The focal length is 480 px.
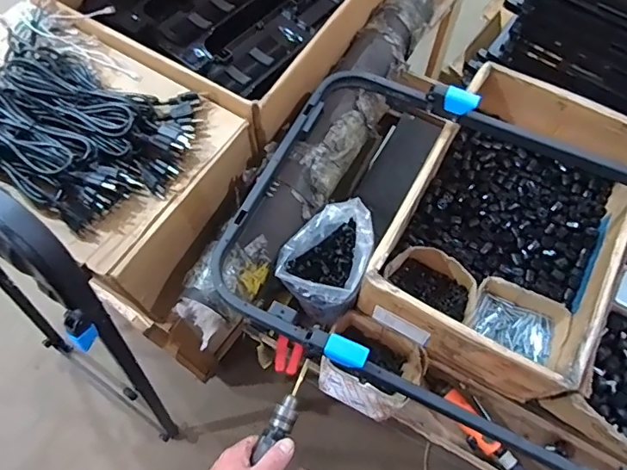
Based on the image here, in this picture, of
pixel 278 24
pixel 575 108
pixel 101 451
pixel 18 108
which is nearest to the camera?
pixel 18 108

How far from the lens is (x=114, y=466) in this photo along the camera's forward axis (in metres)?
1.432

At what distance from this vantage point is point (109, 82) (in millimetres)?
866

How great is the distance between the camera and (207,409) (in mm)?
1463

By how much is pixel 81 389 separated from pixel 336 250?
1118 millimetres

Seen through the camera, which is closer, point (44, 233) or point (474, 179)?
point (44, 233)

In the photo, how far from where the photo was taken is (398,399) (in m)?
0.790

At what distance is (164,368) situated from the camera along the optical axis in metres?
1.452

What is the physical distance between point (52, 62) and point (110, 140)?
20.1cm

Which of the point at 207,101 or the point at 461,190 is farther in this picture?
the point at 461,190

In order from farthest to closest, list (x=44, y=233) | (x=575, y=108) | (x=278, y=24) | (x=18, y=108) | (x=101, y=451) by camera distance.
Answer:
(x=101, y=451)
(x=278, y=24)
(x=575, y=108)
(x=18, y=108)
(x=44, y=233)

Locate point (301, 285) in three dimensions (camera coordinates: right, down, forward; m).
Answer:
(-0.021, 0.083, 0.800)

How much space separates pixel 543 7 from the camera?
64.33 inches

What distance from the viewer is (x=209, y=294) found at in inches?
28.82

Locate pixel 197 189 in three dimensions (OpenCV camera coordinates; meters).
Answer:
(-0.183, -0.071, 0.763)

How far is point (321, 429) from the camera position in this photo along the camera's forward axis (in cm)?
147.9

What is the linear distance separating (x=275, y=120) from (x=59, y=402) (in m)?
1.229

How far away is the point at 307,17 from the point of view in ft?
3.552

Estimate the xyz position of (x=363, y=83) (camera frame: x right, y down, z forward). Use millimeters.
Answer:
(91, -277, 886)

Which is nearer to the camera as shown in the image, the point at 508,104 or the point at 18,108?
the point at 18,108

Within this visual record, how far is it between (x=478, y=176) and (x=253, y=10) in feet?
1.960

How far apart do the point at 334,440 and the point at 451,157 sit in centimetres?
94.5

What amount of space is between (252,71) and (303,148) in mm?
273
